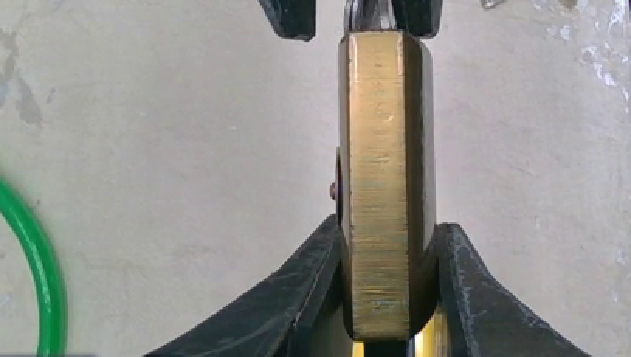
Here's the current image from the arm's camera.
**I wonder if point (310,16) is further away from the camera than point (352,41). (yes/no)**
yes

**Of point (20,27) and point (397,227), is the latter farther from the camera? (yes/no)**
no

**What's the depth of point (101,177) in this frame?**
42.8 cm

